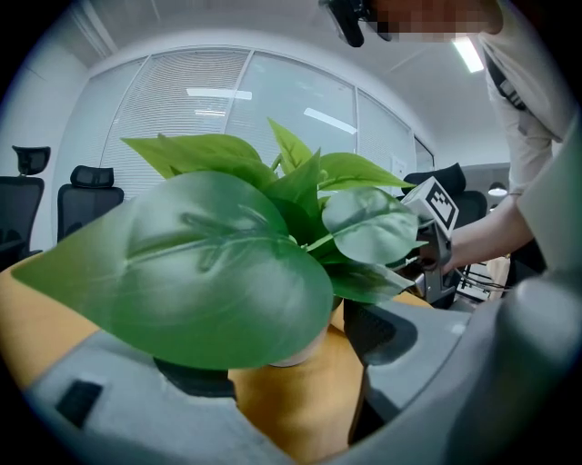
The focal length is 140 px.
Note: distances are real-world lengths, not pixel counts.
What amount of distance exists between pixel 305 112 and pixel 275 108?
0.244 metres

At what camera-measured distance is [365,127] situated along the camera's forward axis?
1.083 m

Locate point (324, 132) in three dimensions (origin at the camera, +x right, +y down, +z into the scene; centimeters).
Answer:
(26.8, -80.3, 96.3)

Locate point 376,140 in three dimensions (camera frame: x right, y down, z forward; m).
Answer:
(0.878, -0.937, 1.139)

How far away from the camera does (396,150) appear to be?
4.111 ft

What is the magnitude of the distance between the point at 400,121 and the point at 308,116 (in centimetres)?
150.8

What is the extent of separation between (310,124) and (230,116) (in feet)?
1.981

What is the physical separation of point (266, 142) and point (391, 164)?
1.331 m

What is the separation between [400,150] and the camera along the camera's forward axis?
4.181ft

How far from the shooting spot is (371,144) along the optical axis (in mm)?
1122

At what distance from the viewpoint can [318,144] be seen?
0.962m

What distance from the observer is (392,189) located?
4.117ft

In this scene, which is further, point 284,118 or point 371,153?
point 371,153

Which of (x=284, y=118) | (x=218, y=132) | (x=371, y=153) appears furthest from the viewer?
(x=371, y=153)

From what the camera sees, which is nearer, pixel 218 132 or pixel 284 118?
pixel 218 132

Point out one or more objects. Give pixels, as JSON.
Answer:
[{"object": "white flower pot", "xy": [305, 352]}]

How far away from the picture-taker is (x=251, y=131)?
2.662 feet

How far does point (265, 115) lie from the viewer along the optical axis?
821 millimetres
